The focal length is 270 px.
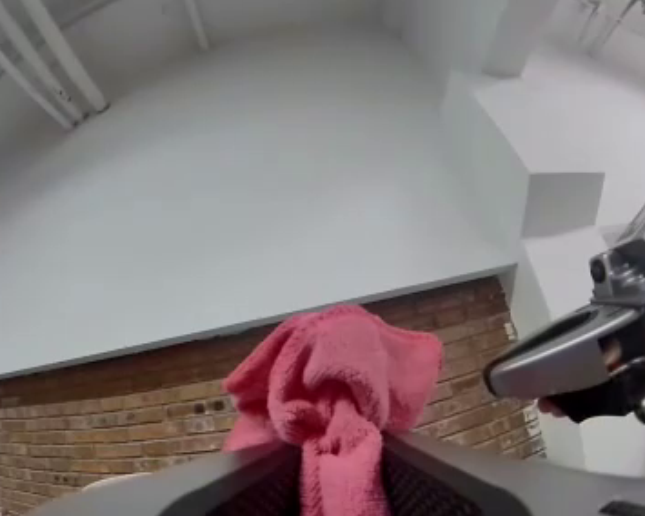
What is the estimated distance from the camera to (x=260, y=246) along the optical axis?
833 mm

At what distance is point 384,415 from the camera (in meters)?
0.096

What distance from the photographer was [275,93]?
113.2 cm

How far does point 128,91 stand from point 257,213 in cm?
124.3

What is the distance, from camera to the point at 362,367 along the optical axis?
99 mm

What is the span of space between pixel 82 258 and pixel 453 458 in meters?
1.230

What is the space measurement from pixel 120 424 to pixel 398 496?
111.1 centimetres

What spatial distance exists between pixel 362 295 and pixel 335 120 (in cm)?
70.8

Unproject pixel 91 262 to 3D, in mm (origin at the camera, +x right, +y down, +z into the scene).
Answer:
(-849, -13, 839)

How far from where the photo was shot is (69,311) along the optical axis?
764mm

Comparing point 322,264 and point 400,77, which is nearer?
point 322,264

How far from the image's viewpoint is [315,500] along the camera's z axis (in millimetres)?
79

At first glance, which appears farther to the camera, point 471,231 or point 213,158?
point 213,158

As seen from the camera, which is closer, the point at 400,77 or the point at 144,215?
the point at 144,215

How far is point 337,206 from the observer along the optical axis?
88.4cm

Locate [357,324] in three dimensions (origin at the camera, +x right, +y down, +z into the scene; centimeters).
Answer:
(1.5, 2.7, 11.1)

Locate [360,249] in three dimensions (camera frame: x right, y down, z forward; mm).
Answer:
(115, -26, 823)

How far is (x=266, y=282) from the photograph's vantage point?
2.577 ft

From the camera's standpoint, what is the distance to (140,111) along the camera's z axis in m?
1.162

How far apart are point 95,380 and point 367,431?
118.9 cm

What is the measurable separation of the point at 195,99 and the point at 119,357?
1.163 m
